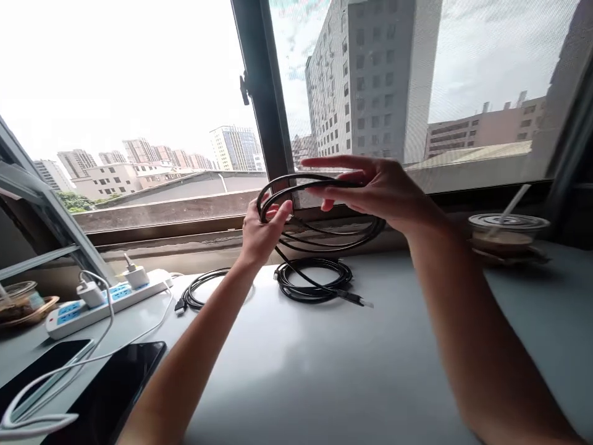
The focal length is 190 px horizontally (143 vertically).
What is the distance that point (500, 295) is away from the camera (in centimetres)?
44.3

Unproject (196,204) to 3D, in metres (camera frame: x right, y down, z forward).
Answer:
(-0.291, -0.068, 0.530)

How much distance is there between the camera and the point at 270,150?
0.451 m

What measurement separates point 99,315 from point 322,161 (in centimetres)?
54.6

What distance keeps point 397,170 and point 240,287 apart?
0.726 feet

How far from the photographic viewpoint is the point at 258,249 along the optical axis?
226 mm

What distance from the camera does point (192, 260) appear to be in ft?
1.730

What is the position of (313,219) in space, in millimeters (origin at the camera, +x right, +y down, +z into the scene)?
(46, -10, 567)

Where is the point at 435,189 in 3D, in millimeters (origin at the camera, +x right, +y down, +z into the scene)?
(867, -275, 1376)

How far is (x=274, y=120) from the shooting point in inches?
17.14

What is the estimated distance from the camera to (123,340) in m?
0.311

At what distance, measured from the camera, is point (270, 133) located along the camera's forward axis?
440 mm

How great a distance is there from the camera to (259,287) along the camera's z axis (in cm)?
43.2

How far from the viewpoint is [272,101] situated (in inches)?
16.67
